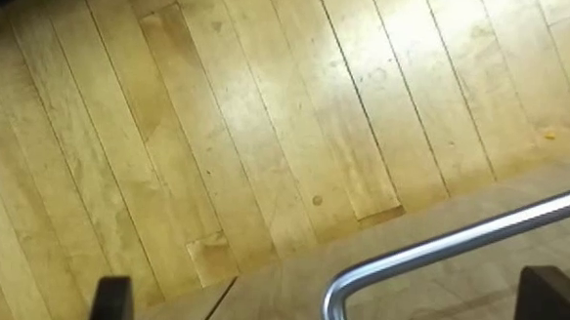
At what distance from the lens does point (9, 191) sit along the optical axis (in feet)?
3.272

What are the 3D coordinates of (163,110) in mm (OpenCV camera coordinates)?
(-167, -67, 972)

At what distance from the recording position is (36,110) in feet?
3.241

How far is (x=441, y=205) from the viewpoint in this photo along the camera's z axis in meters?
0.928

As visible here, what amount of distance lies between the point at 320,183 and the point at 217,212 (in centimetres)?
14.4

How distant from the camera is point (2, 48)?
0.987 m

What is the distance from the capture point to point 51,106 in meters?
0.985

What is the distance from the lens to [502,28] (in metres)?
0.931

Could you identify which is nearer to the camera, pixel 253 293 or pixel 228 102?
pixel 253 293

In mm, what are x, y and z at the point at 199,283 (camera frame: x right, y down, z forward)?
(-119, 172, 978)

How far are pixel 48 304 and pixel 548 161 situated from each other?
699 millimetres

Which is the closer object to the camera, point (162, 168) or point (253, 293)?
point (253, 293)

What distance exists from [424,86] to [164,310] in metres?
0.431

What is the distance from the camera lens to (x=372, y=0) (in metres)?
0.943

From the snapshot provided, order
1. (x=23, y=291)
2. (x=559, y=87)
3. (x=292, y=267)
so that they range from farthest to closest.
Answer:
(x=23, y=291)
(x=559, y=87)
(x=292, y=267)

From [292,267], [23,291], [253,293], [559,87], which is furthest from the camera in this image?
[23,291]

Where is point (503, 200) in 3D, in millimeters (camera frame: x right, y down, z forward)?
(234, 46, 816)

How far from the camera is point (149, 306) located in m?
0.989

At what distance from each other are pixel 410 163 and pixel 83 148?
17.46 inches

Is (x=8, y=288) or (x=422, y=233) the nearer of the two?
(x=422, y=233)

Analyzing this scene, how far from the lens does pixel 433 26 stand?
3.077 feet

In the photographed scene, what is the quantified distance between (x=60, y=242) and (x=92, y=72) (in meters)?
0.247

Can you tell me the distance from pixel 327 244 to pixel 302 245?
0.109 ft
